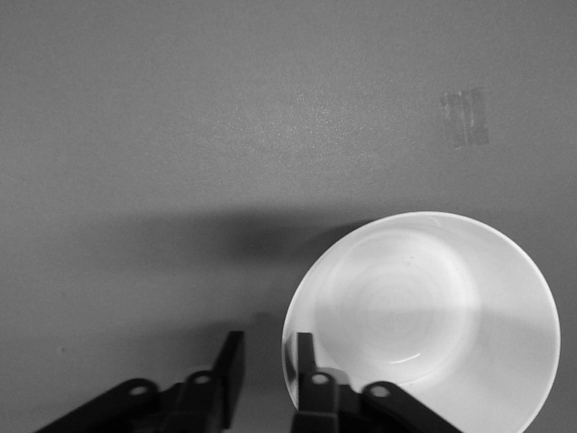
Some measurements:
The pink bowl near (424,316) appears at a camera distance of 19.2 cm.
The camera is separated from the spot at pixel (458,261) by 18.4 cm.
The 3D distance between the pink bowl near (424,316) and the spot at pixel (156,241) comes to 15.2 cm.
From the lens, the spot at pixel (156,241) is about 18.8 cm away.
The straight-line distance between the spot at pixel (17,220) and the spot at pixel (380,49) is 21.3 cm.
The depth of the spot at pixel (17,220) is 18.7 cm.
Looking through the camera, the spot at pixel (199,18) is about 17.5 cm away.
